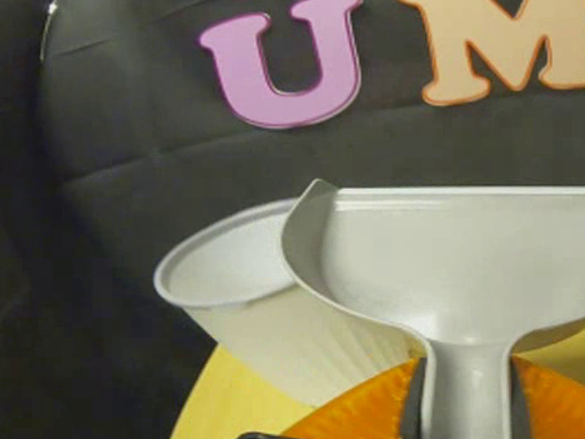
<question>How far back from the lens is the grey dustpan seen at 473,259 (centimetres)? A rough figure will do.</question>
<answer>approximately 18 cm</answer>
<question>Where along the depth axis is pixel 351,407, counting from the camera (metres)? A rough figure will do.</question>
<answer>approximately 0.10 m</answer>
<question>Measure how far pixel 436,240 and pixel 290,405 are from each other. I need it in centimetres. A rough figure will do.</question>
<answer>approximately 42 cm</answer>
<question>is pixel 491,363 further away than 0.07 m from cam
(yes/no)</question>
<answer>yes</answer>
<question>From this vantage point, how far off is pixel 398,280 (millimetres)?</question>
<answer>approximately 193 mm</answer>
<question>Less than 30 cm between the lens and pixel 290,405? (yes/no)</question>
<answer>no</answer>
